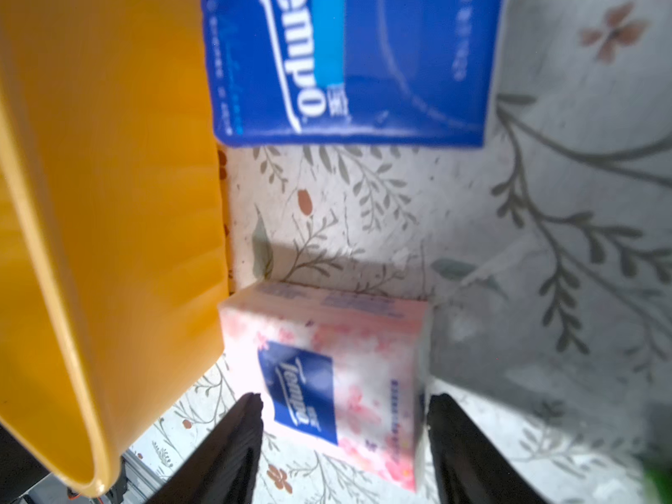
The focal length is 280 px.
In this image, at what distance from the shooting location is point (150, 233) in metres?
0.092

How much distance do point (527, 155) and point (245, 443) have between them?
10.8 cm

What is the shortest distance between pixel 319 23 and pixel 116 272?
8.3 centimetres

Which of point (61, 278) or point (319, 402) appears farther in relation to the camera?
point (319, 402)

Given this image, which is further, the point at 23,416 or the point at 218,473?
the point at 23,416

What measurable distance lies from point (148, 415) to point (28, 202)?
77 millimetres

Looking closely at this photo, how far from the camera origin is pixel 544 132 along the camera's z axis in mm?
71

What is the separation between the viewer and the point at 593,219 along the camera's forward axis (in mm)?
72

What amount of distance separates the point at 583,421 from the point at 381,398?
6.6cm

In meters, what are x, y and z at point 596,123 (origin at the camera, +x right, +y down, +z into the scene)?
(0.065, -0.030, 0.066)

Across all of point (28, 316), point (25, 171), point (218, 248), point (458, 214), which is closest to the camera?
point (25, 171)

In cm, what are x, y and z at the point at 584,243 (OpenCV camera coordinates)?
(6.8, -0.2, 7.4)

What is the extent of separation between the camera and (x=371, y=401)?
90mm

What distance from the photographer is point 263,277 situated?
0.425 ft

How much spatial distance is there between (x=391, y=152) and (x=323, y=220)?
35 mm

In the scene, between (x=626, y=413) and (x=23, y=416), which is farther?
(x=23, y=416)

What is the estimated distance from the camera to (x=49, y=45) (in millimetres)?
62

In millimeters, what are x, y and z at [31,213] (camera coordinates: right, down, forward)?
(-68, -8, 66)

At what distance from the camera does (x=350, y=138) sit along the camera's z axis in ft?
0.223

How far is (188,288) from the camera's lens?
0.367 ft

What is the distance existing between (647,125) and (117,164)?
0.134m

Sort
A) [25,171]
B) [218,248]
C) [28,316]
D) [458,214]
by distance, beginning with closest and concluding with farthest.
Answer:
[25,171] < [458,214] < [218,248] < [28,316]

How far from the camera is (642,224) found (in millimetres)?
68
